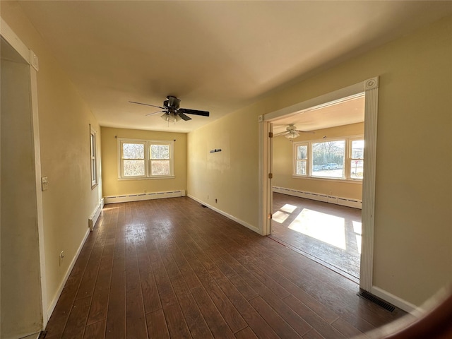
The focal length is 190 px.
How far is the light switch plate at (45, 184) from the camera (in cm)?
165.2
